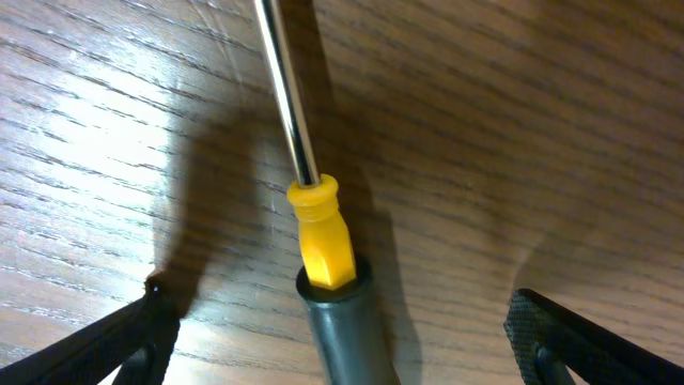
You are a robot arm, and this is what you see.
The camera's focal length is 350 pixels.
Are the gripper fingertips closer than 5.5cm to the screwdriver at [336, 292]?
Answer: Yep.
